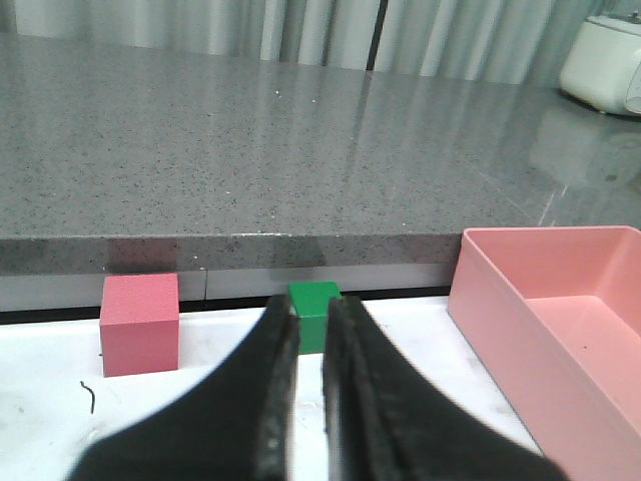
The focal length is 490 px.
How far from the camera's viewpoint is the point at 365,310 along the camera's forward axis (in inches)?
4.40

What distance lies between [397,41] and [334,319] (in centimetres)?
105.9

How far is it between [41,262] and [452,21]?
0.971 metres

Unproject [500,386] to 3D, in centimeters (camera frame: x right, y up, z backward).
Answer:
(16.7, -15.6, -46.0)

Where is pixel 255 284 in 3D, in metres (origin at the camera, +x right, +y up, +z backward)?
(-0.066, -0.066, -0.493)

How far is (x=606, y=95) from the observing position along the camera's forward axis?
3.383 ft

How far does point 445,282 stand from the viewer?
0.566 metres

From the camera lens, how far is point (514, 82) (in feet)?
3.935

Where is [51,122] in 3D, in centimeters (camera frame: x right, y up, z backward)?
(-31.9, 11.3, -58.6)

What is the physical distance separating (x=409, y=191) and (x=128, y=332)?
346 millimetres

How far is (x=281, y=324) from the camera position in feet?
0.334

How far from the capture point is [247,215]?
0.482 metres

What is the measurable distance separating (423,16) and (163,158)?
2.458ft

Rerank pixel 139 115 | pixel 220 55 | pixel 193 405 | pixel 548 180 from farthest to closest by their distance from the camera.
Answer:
pixel 220 55, pixel 548 180, pixel 139 115, pixel 193 405

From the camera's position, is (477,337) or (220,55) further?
(220,55)

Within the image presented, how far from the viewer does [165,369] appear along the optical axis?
1.390 ft

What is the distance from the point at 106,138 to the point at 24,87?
7.53 inches

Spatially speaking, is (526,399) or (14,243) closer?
(14,243)

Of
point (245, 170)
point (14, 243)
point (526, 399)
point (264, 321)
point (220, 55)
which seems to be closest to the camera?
point (264, 321)

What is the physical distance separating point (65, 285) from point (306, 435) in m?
0.248

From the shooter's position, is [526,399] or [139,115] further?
[139,115]

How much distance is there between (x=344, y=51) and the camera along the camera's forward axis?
106.2 cm

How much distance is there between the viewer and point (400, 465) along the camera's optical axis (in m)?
0.061
